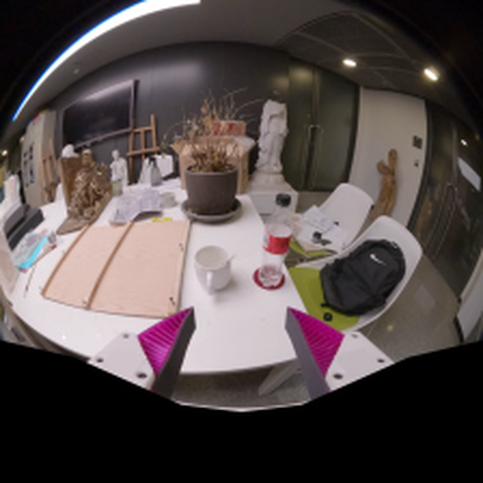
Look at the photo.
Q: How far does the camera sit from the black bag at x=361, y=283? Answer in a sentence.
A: The black bag at x=361, y=283 sits about 72.0 centimetres away.
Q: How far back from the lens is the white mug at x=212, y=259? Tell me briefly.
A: Somewhere near 50.1 centimetres.
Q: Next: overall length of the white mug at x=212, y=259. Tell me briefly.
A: 11.8 centimetres.
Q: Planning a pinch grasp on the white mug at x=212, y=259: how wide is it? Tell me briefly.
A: Probably around 7.5 centimetres.
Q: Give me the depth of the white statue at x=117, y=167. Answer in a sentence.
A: The depth is 200.2 centimetres.
